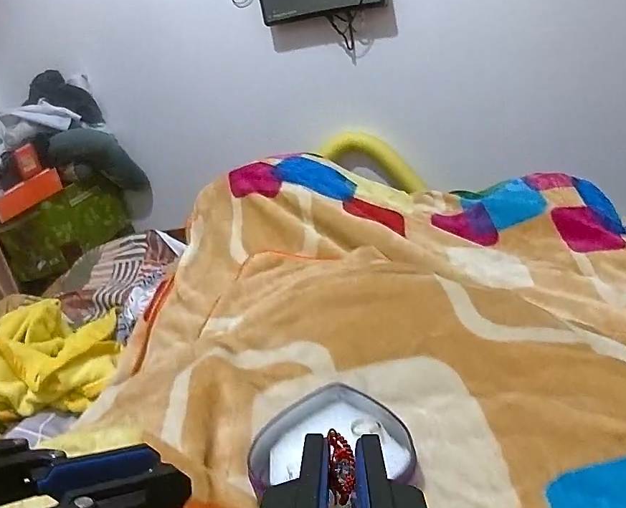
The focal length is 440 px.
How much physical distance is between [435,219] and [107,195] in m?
1.49

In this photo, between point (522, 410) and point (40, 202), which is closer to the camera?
point (522, 410)

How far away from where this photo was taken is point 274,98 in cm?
152.2

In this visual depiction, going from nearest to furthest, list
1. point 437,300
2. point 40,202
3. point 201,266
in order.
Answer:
point 437,300, point 201,266, point 40,202

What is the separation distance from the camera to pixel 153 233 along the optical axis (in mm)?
1165

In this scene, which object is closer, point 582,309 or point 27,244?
point 582,309

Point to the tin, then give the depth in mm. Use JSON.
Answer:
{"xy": [276, 433], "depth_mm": 272}

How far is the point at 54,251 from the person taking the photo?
1.53 meters

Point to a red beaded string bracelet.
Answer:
(342, 472)

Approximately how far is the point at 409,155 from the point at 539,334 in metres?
1.22

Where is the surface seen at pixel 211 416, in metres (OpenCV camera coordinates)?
(-0.082, 0.126, 0.327)

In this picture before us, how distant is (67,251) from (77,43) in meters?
0.98

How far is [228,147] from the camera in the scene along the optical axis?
1.66 m

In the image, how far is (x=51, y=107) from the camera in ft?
5.10

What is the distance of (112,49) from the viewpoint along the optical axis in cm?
157.8

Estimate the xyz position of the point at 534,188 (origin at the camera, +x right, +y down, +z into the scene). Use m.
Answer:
(0.385, -0.131, 0.711)

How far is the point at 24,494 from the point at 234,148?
63.38 inches

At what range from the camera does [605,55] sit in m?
1.10

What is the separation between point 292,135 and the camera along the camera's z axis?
5.156ft
